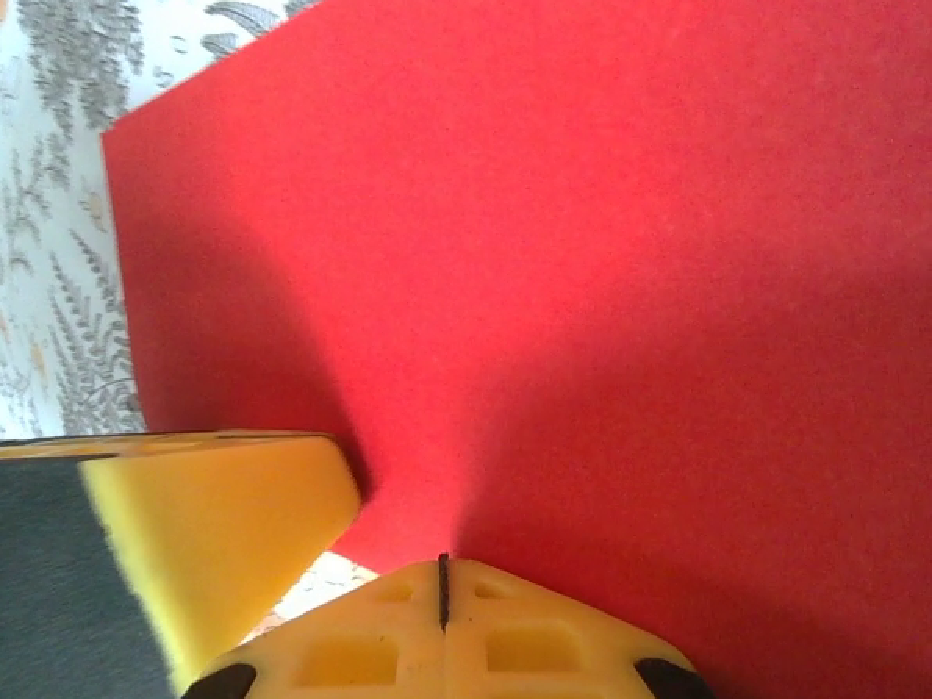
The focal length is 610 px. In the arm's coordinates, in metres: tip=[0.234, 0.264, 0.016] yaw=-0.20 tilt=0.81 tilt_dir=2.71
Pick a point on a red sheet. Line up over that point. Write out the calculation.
Red sheet: at (579, 247)
Where the gripper would land: (462, 578)
Gap right in the image ≈ 0.018 m
Gap up in the image ≈ 0.053 m
Image right, in the arm's axes = (cos(yaw), sin(yaw)) = (cos(-0.20), sin(-0.20)) = (0.980, -0.199)
Image up, in the arm's axes = (-sin(yaw), cos(yaw)) = (0.199, 0.980)
Move = gap right × image right + gap up × image up = 0.018 × (0.980, -0.199) + 0.053 × (0.199, 0.980) = (0.028, 0.048) m
Goal = tip + move = (0.234, 0.264) + (0.028, 0.048) = (0.262, 0.312) m
Distance to move = √(0.028² + 0.048²) = 0.056 m
Lined up already (within 0.02 m)? 0.056 ≥ 0.02, so no
